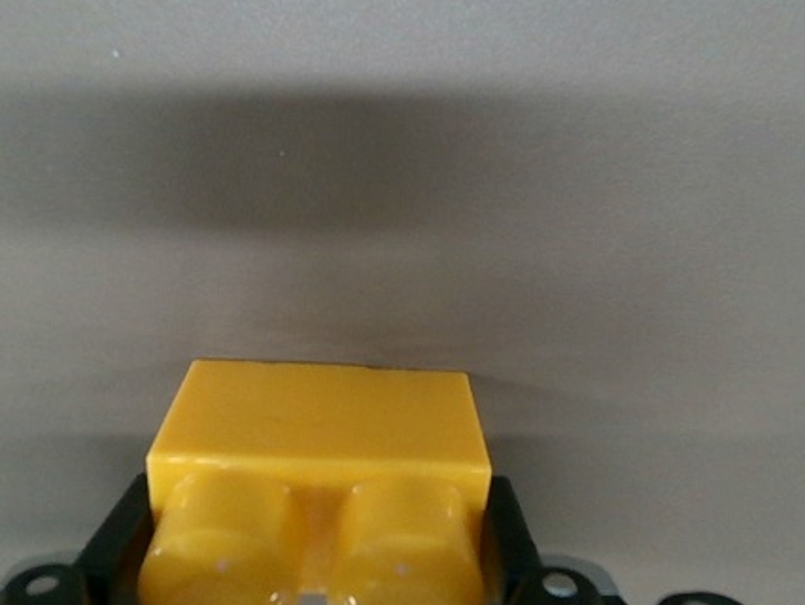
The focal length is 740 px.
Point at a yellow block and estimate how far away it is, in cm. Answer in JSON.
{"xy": [335, 479], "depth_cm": 13.0}
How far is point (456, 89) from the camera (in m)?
0.144
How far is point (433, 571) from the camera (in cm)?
11.9
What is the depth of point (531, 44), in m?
0.142
